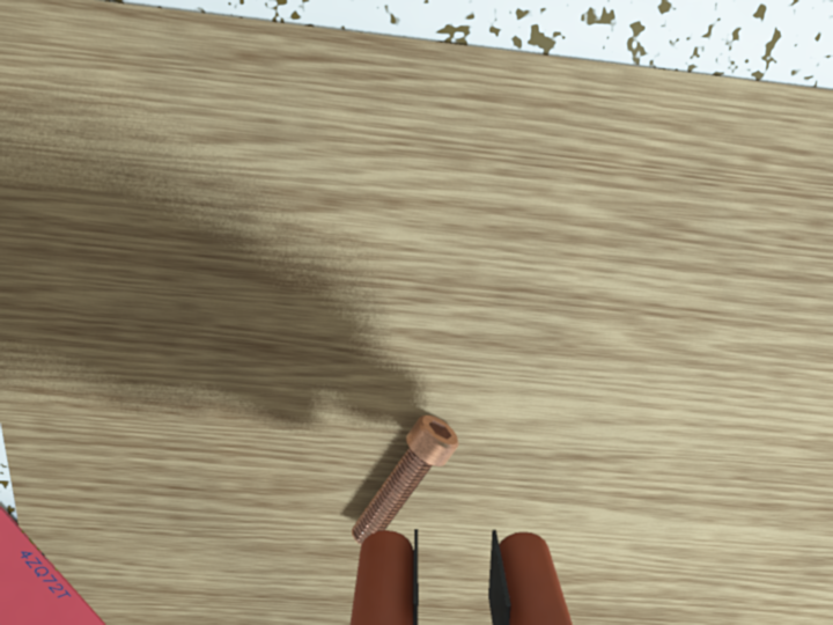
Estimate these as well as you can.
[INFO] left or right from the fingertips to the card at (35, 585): Left.
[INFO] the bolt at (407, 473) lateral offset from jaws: Left by 1.2 cm.
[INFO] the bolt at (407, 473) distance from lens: 18.7 cm.
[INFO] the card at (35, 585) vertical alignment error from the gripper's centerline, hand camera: Down by 6.1 cm.
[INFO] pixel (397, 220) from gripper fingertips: 9.4 cm.
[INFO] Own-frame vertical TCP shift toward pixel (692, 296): Up.
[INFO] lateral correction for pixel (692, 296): Right by 7.7 cm.
